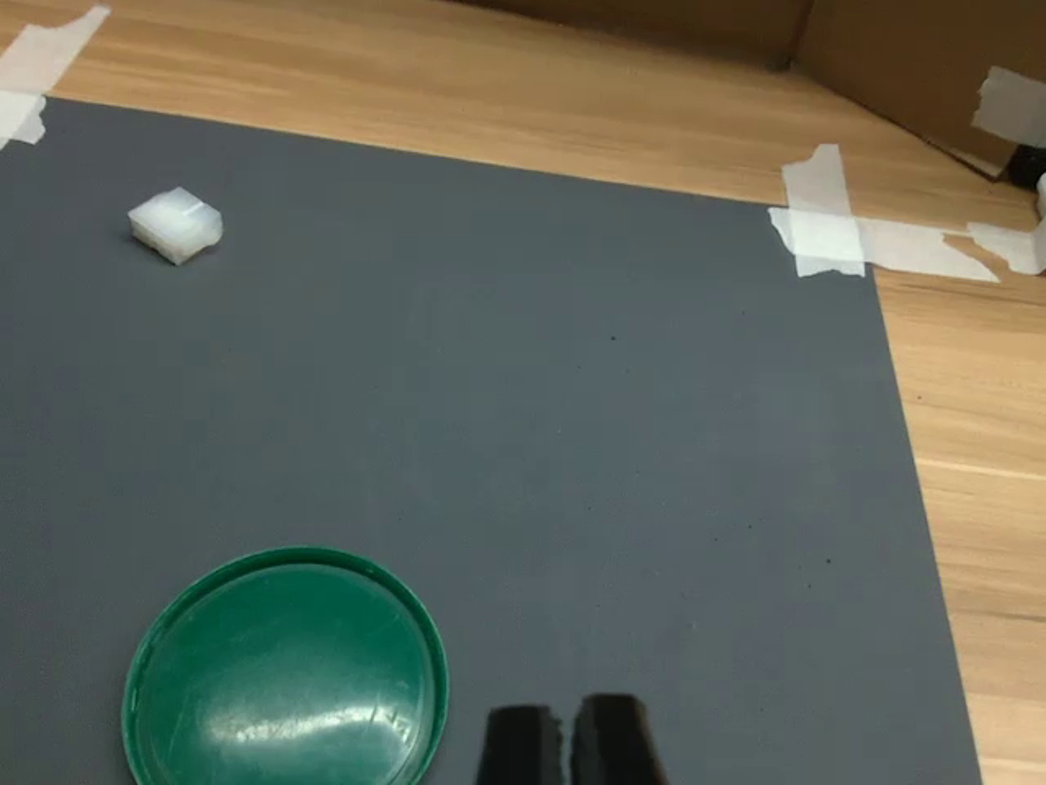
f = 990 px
[request] I'd like the distance from the camera to the tiny white plastic terminal block near (175, 224). Tell me briefly.
[reply] About 38.3 cm.
[request] What's the camera's distance to the round dark-green plastic lid? Tell me briefly.
[reply] 27.8 cm or so.
[request] What would you say the width of the tiny white plastic terminal block near (175, 224) is? Tell me briefly.
[reply] Maybe 2.8 cm.
[request] Give me the direct distance from the tiny white plastic terminal block near (175, 224) to the round dark-green plastic lid near (291, 669). Tell me briefly.
[reply] About 18.9 cm apart.
